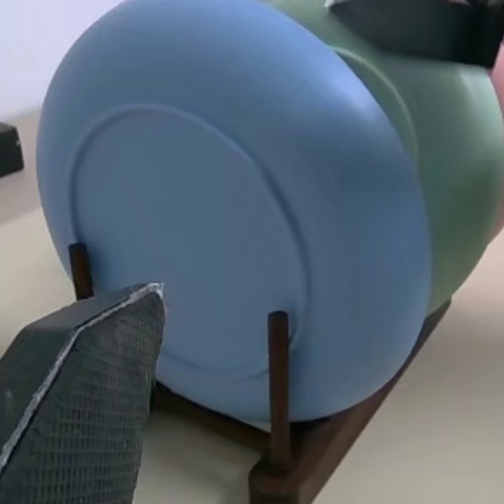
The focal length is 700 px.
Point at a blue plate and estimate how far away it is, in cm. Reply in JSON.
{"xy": [223, 164], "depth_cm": 23.6}
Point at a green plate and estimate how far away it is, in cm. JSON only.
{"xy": [442, 112], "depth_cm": 30.5}
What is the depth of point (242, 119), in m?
0.226
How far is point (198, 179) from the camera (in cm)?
24.5
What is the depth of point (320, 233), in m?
0.233
